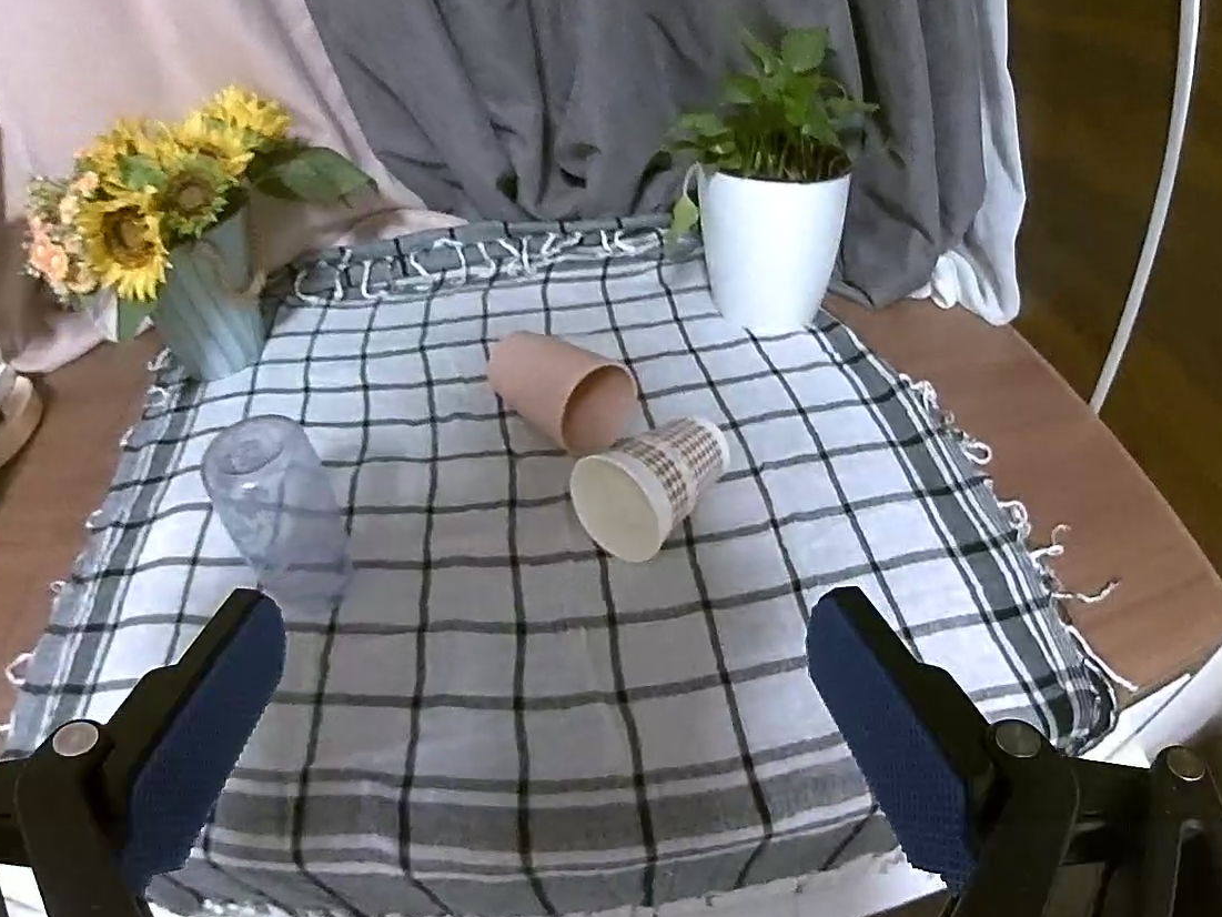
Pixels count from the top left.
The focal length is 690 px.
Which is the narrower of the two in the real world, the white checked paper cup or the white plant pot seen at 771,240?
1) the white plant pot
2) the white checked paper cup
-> 2)
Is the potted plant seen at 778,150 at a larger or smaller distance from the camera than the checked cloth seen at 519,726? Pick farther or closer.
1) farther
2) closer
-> 1)
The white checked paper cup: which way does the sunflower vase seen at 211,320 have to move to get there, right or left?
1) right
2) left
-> 1)
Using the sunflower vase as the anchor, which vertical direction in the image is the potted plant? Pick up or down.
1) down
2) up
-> 2)
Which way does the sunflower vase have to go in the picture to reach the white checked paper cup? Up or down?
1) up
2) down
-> 2)
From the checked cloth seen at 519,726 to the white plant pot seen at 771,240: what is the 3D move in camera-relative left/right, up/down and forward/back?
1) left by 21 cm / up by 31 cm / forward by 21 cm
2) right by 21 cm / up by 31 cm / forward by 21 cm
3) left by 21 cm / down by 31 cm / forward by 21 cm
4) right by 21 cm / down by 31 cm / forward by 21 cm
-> 2)
